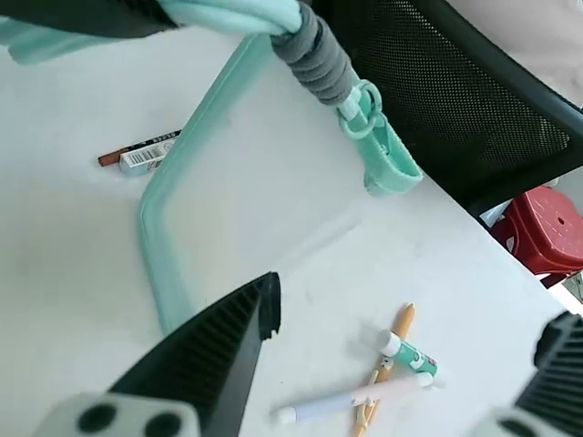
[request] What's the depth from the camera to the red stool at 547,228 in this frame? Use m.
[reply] approx. 1.214 meters
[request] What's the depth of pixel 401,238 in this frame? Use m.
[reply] approx. 0.455 meters
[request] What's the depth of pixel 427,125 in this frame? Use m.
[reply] approx. 0.568 meters
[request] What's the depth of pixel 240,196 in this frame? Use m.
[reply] approx. 0.390 meters
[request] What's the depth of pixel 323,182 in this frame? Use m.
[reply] approx. 0.444 meters
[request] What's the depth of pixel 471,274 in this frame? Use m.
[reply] approx. 0.475 meters
